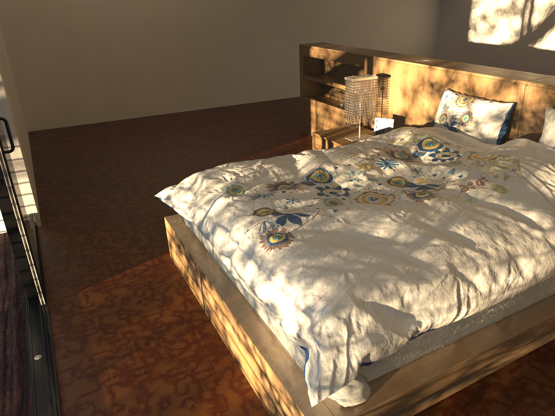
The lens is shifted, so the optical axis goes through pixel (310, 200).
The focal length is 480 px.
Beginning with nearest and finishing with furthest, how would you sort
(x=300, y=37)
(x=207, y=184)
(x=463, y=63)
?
1. (x=207, y=184)
2. (x=463, y=63)
3. (x=300, y=37)

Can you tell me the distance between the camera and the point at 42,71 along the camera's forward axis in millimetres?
5630

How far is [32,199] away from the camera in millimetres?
3309

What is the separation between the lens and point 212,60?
21.6 ft

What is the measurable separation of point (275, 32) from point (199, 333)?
18.2ft

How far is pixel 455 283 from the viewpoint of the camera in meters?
1.70

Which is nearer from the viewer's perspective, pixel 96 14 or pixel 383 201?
pixel 383 201

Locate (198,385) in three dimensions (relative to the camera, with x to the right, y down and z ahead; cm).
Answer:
(-47, 77, 199)

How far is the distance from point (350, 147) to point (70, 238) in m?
1.97

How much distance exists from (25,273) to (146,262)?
2.09 feet

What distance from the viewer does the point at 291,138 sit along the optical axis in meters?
5.34

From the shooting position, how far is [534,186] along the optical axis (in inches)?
86.8

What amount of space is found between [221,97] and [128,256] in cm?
426

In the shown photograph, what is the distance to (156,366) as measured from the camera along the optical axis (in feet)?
6.89

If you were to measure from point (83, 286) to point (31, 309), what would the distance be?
0.27 metres

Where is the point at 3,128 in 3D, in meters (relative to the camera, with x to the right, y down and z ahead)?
(-1.70, -0.40, 2.65)

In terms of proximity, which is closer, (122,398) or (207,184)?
(122,398)

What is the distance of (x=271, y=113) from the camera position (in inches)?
254

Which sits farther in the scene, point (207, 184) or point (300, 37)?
point (300, 37)

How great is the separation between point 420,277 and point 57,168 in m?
4.01

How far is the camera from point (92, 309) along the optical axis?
8.15 feet

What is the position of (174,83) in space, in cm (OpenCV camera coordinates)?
(-183, -158, 644)

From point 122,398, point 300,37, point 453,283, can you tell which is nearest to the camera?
point 453,283
